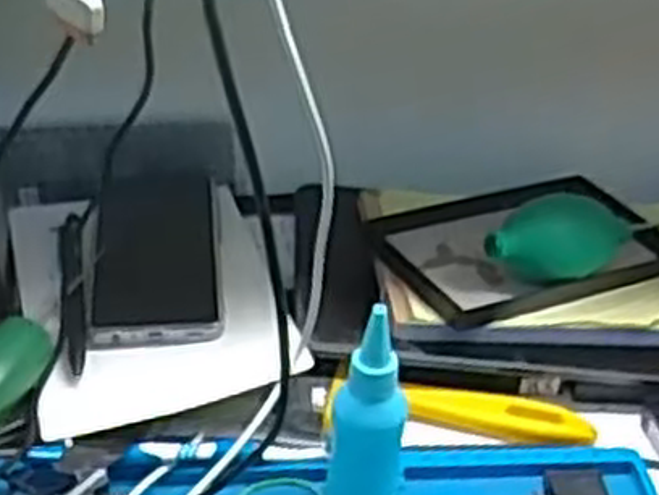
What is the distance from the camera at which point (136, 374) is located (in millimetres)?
629

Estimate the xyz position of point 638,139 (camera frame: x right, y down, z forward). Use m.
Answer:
(0.206, -0.071, 0.798)

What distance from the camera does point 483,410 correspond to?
0.640 m

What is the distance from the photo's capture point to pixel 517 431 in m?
0.640

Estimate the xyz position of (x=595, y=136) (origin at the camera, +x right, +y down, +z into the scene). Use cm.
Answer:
(17.9, -7.4, 80.4)

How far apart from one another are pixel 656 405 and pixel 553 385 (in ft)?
0.184

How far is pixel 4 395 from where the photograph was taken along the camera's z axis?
1.927 ft

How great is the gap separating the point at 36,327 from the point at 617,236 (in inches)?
13.39

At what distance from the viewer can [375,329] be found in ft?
1.739

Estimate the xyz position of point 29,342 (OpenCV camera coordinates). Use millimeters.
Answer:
(-160, 51, 612)

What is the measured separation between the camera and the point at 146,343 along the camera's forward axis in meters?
0.641

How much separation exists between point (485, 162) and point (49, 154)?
29.8 centimetres

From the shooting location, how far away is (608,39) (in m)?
0.768

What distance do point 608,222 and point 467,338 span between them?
0.380 feet

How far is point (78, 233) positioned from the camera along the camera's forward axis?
0.708 meters

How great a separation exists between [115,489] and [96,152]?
0.904ft

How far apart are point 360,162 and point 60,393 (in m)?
0.290

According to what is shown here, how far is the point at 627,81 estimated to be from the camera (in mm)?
781
